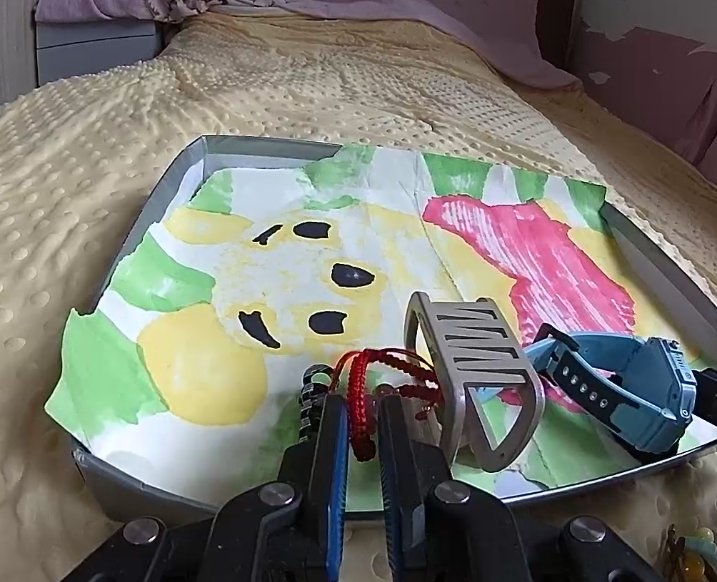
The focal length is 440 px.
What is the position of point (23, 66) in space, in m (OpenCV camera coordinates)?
(-1.006, -0.679, 0.905)

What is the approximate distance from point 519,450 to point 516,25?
173.2 centimetres

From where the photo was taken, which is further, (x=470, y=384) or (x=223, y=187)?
(x=223, y=187)

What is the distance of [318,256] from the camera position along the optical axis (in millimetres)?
241

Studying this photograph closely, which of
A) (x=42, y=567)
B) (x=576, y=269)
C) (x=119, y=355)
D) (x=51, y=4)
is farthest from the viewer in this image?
(x=51, y=4)

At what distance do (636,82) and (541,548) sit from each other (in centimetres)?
160.8

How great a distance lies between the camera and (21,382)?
137 millimetres

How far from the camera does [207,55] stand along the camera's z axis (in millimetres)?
715

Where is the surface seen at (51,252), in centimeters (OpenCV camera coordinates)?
(-17.2, -2.2, 20.3)

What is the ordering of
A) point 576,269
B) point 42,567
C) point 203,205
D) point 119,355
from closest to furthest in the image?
point 42,567 < point 119,355 < point 203,205 < point 576,269

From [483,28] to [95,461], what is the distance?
1722 mm

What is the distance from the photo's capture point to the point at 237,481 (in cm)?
12.8

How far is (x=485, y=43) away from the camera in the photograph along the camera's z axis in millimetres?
1203

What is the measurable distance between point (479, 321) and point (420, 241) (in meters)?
0.144

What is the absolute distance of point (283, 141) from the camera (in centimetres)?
29.4

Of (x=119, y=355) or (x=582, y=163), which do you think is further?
(x=582, y=163)

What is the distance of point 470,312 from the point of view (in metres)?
0.144

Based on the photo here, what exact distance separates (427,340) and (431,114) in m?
0.475

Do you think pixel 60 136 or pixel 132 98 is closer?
pixel 60 136

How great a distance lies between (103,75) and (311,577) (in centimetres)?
62.4

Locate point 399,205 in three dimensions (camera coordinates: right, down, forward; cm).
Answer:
(2.8, -5.9, 30.2)

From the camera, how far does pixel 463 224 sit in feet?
0.998

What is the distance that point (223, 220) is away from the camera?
0.250 metres
